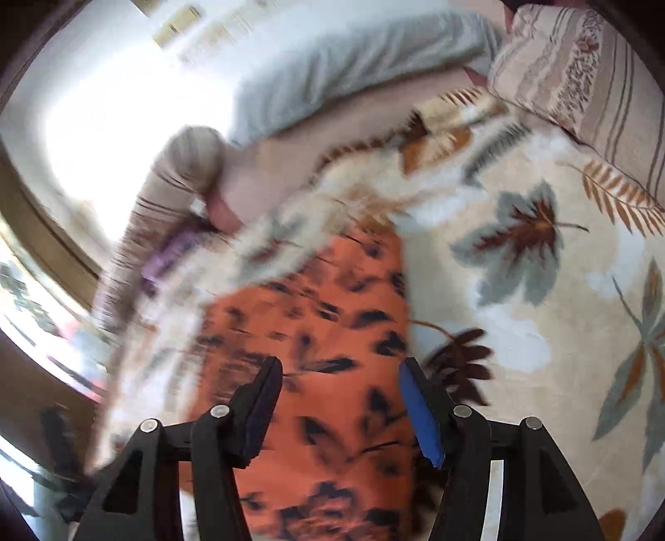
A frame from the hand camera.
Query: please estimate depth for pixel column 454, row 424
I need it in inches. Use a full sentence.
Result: Pixel column 454, row 424 lies at roughly 2.7 inches from the camera.
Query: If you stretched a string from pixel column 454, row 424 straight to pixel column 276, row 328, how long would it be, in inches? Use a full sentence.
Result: The 3D distance between pixel column 454, row 424 and pixel column 276, row 328 comes to 7.5 inches.
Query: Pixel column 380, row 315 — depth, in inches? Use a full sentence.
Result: The camera's distance to pixel column 380, row 315 comes out to 7.2 inches.
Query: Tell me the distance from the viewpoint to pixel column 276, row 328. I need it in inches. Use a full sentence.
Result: Pixel column 276, row 328 has a depth from the camera of 9.1 inches.
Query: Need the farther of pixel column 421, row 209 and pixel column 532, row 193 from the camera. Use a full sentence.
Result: For pixel column 421, row 209 versus pixel column 532, row 193, the deeper object is pixel column 421, row 209.
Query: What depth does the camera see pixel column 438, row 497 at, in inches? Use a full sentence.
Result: The camera's distance to pixel column 438, row 497 comes out to 4.6 inches.
